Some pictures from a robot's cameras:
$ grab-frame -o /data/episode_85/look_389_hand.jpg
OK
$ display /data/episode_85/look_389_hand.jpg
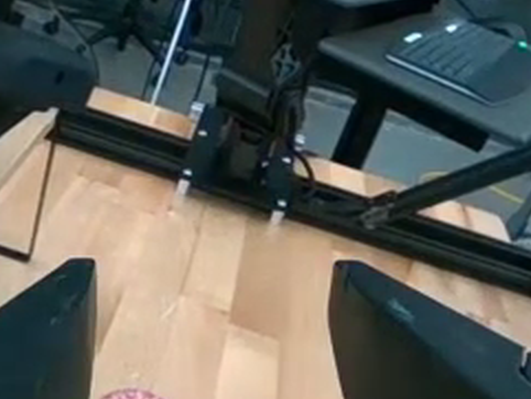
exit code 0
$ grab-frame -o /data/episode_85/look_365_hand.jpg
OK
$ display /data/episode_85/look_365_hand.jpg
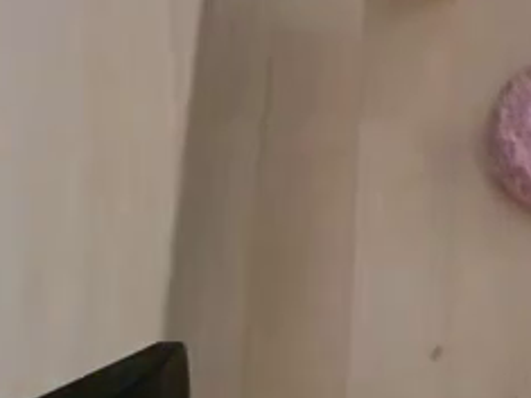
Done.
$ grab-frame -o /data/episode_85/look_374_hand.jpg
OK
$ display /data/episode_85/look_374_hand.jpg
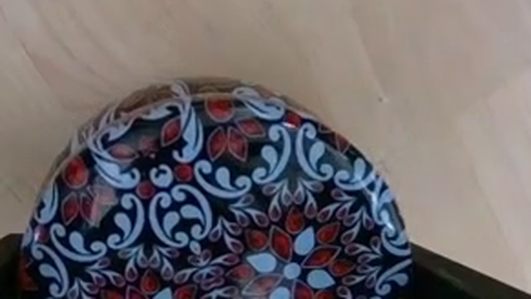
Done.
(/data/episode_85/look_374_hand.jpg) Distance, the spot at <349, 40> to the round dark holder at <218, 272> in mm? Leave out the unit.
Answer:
64
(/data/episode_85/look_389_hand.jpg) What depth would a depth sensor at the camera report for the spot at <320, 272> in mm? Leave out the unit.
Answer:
738
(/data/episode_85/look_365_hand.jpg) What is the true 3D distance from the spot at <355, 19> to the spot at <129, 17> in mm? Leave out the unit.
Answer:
184
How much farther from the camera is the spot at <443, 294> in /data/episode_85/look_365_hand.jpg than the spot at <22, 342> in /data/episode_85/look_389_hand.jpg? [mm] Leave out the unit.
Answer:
254
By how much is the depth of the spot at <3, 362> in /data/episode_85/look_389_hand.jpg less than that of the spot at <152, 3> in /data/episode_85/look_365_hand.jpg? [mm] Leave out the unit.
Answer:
155
